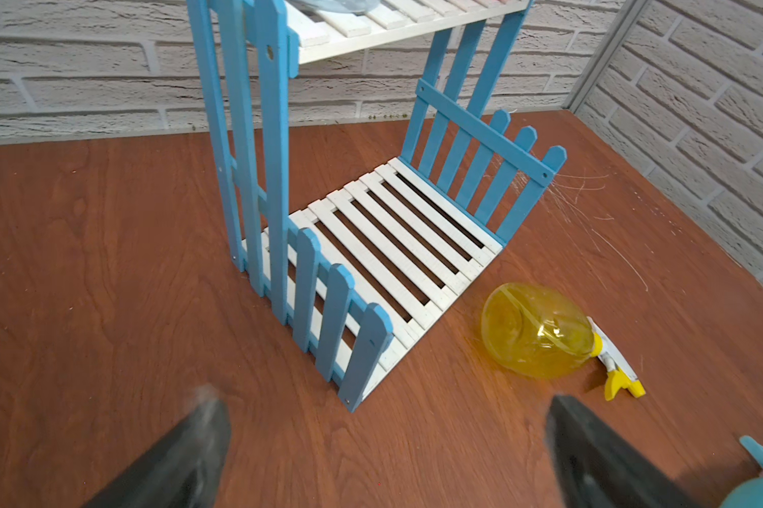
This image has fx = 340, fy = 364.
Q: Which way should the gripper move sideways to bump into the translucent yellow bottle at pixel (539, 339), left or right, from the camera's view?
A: right
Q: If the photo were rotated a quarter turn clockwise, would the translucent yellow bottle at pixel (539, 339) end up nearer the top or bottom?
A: bottom
